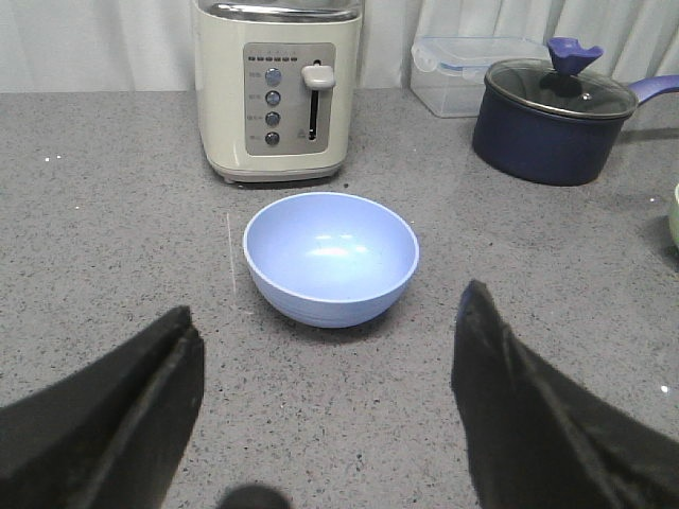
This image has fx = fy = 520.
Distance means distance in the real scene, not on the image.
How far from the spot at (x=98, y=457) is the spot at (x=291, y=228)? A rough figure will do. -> About 0.38 meters.
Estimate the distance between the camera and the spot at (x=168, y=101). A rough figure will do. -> About 0.69 meters.
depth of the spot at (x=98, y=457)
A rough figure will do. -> About 0.07 meters.
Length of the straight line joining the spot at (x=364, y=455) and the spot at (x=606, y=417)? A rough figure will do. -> About 0.27 meters.
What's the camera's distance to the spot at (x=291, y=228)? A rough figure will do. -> About 0.45 meters.
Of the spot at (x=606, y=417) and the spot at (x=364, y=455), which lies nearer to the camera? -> The spot at (x=606, y=417).
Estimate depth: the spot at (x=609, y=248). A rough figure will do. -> About 0.51 meters.
